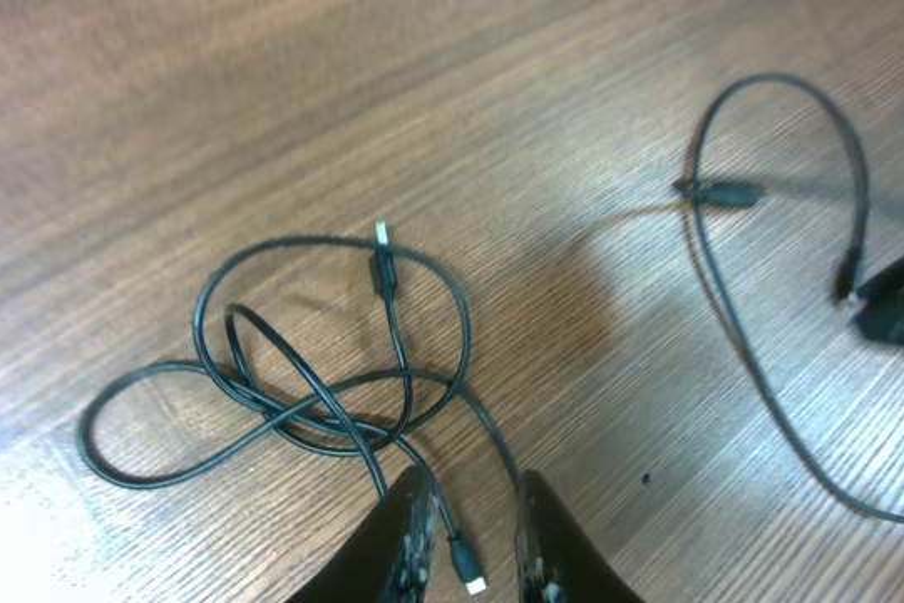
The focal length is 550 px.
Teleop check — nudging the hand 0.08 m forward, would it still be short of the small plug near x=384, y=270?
Yes.
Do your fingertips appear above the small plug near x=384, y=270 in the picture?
No.
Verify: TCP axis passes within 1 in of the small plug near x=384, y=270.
No.
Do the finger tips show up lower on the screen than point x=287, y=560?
No.
